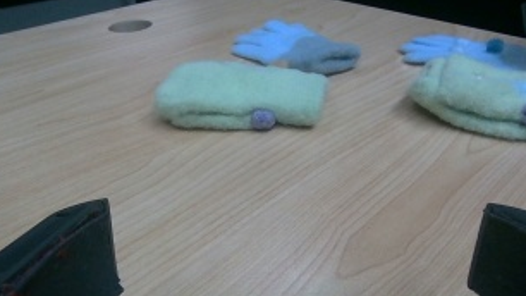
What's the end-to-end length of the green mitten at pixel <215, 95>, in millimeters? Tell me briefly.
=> I make the green mitten at pixel <215, 95> about 108 millimeters.
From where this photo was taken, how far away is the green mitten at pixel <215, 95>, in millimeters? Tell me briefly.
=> I'd say 241 millimeters.
